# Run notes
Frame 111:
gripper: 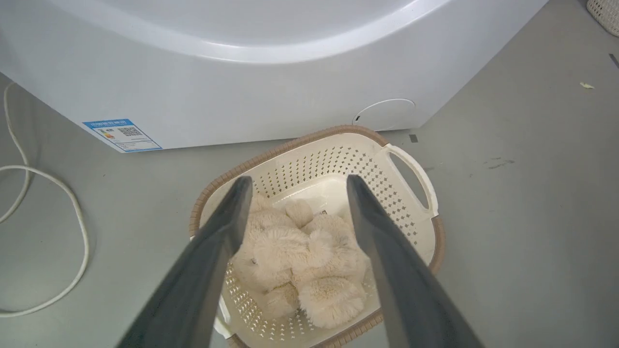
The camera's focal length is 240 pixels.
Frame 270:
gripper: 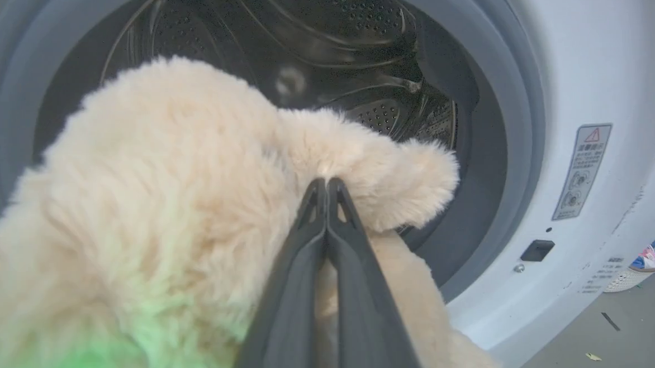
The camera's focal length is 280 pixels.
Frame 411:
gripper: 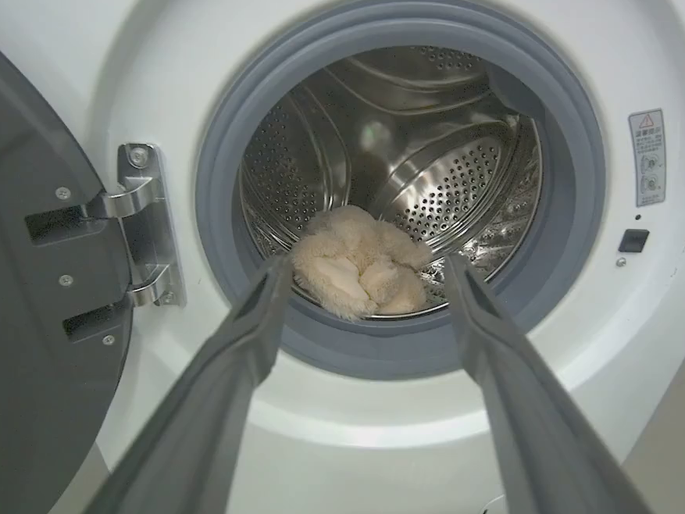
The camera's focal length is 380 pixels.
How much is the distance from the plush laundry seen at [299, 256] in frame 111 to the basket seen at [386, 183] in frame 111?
18.3cm

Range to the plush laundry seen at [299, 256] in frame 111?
30.4cm

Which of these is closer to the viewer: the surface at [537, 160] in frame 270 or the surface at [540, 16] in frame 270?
the surface at [540, 16] in frame 270

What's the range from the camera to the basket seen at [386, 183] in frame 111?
38.3cm

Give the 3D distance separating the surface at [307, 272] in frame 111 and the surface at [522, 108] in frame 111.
69.5cm

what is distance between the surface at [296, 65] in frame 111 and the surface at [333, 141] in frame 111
12.8cm

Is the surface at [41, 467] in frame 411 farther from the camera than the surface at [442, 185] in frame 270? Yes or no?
yes

